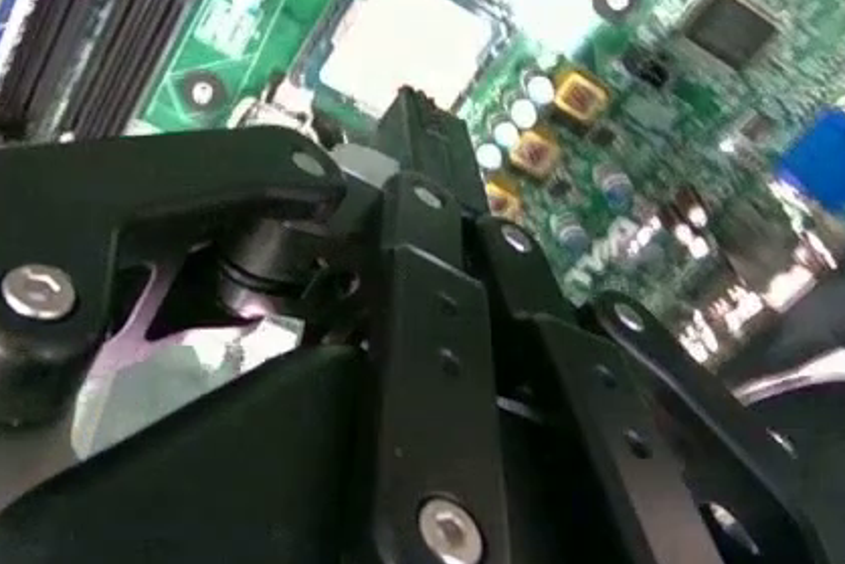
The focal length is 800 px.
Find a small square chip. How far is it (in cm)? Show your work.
Position in the image: (732, 29)
Edge pixels: (710, 53), (749, 2)
Size in the image = sqrt((749 - 710)^2 + (53 - 2)^2) = 64 px
True size: about 1.5 cm
Distance = focal length * true size / size in the image = 800 * 1.5 / 64 = 18.8 cm
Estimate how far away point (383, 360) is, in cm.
8.1
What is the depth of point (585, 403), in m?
0.09
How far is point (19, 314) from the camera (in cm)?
7.0
